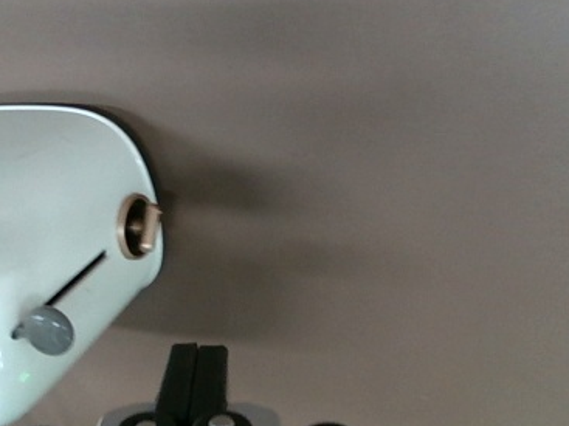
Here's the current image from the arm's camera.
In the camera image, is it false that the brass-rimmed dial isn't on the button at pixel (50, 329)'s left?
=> no
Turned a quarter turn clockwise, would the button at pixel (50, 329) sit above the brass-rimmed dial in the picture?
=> yes
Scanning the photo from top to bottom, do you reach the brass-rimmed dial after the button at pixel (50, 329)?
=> no
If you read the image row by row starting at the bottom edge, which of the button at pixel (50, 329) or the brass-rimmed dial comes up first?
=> the button
